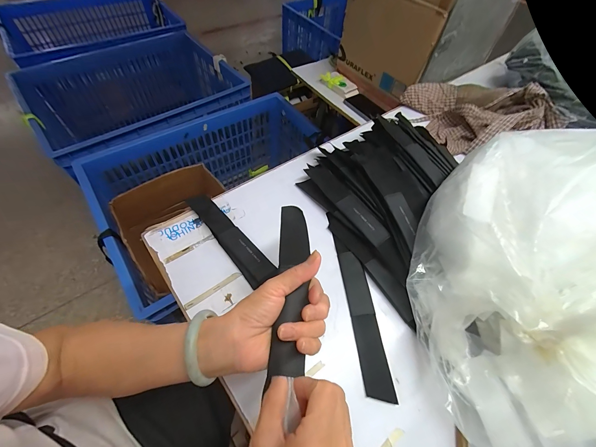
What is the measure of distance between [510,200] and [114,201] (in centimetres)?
98.5

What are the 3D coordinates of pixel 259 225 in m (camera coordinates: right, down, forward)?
(-0.069, 0.004, 0.471)

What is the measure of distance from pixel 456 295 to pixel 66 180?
75.94 inches

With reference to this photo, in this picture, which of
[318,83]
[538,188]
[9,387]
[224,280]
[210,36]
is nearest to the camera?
[9,387]

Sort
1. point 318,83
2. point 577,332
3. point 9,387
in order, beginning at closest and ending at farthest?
1. point 9,387
2. point 577,332
3. point 318,83

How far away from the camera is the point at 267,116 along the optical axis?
119.4cm

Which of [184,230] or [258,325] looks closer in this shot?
[258,325]

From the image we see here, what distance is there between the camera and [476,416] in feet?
1.015

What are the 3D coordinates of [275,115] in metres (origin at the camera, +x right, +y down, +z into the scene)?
(-0.101, -0.483, 1.188)

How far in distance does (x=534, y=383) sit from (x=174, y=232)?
1.708 ft

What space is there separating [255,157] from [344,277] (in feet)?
3.415

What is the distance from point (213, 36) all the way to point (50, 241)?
6.582ft

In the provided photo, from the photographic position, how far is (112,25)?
1.660 metres

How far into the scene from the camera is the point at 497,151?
376mm

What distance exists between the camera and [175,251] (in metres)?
0.434

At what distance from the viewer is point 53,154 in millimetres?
862

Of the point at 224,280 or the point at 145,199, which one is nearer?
the point at 224,280

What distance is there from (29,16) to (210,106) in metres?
1.148

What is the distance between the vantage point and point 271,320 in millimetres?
247

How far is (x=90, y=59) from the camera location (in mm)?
1202

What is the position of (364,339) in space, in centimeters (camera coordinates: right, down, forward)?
(9.5, 16.8, 38.4)

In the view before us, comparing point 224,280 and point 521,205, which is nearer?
point 521,205

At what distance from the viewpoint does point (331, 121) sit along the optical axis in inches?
42.30
